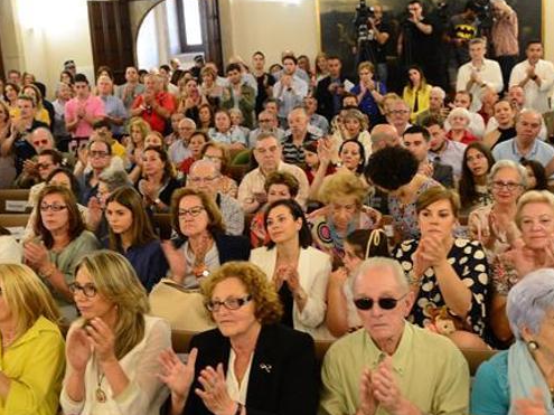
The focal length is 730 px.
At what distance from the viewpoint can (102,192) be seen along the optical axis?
5.29m

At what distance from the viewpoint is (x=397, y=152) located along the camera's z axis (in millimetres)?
4468

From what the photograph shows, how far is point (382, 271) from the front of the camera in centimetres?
247

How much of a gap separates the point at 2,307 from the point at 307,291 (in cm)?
139

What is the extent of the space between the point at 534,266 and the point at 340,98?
7.01 m

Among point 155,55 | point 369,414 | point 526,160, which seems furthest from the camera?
point 155,55

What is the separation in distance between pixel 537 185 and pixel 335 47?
28.6ft

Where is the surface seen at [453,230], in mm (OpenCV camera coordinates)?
(930, 124, 3900)

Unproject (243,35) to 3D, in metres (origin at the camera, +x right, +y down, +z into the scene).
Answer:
(-0.61, -3.12, 13.24)

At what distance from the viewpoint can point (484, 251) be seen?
346cm

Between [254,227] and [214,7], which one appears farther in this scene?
[214,7]

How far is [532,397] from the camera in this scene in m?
2.16

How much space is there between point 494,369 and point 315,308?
3.80ft

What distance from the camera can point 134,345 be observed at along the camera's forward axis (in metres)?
2.89

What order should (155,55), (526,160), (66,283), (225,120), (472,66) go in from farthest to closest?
(155,55) > (472,66) > (225,120) > (526,160) > (66,283)

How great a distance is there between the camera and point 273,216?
356 centimetres

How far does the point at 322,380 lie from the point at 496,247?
5.15 feet

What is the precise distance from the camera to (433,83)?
12.4m

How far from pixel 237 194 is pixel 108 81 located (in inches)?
175

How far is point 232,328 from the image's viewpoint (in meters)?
2.66

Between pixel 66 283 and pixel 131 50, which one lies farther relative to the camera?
pixel 131 50

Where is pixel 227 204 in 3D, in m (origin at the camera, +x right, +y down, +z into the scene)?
(-0.34, -0.02, 4.96)

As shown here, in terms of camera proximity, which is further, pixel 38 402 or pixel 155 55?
pixel 155 55
